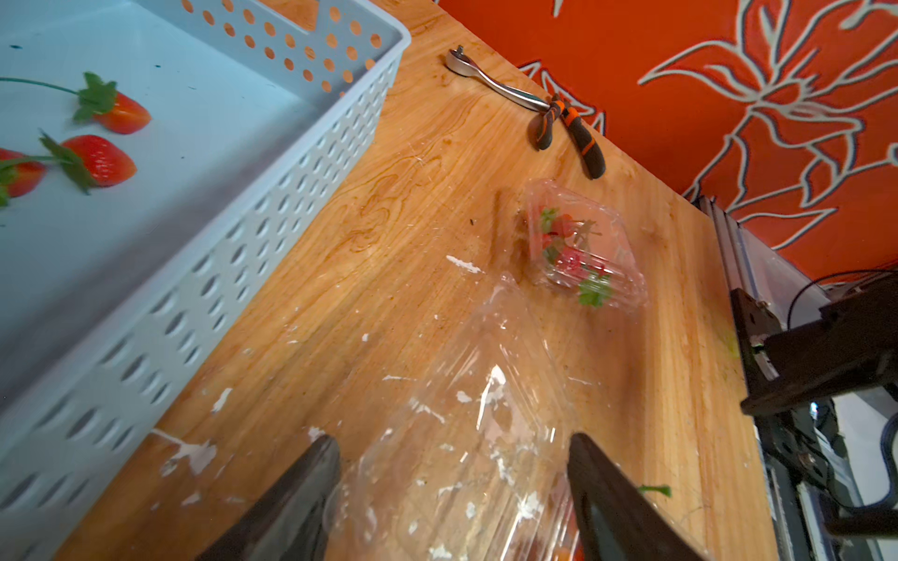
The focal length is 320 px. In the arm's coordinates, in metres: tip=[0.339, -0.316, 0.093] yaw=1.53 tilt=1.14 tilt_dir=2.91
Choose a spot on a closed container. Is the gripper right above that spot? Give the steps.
Closed container: at (578, 247)
Going straight down, the gripper lands at: (394, 475)
Error right in the image ≈ 0.114 m
Error up in the image ≈ 0.137 m
Image right, in the arm's axes = (cos(yaw), sin(yaw)) = (cos(1.53), sin(1.53)) = (0.041, 0.999)
Image up, in the arm's axes = (-sin(yaw), cos(yaw)) = (-0.999, 0.041)
Move = error right · image right + error up · image up = 0.114 · (0.041, 0.999) + 0.137 · (-0.999, 0.041) = (-0.132, 0.120) m
Goal = tip + move = (0.339, -0.316) + (-0.132, 0.120) = (0.207, -0.196) m
Length of the move = √((-0.132)² + 0.120²) = 0.178 m
Lined up (within 0.02 m)? 0.178 ≥ 0.02, so no
